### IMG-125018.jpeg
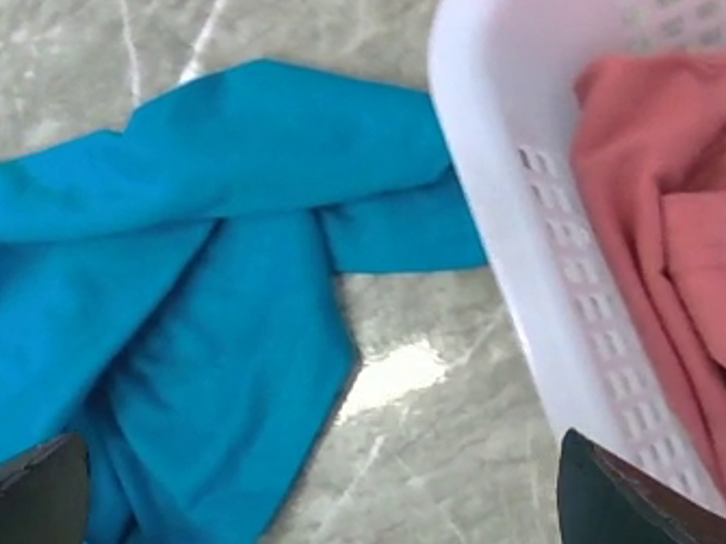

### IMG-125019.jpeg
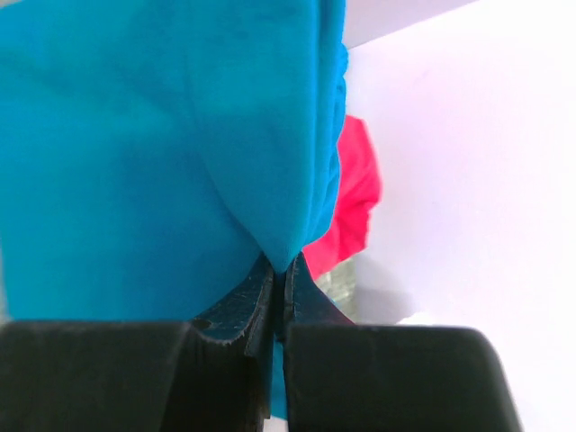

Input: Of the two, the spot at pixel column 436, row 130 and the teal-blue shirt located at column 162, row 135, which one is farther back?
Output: the spot at pixel column 436, row 130
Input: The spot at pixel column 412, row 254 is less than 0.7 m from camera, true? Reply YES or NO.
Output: YES
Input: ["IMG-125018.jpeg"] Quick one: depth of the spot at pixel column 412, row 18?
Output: ~0.336 m
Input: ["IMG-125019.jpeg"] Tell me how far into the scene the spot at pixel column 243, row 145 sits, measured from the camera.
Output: ~0.130 m
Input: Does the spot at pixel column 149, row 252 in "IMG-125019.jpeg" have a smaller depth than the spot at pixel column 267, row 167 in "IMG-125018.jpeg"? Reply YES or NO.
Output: YES
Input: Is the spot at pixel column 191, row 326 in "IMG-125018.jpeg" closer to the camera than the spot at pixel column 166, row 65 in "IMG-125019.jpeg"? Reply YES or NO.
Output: NO
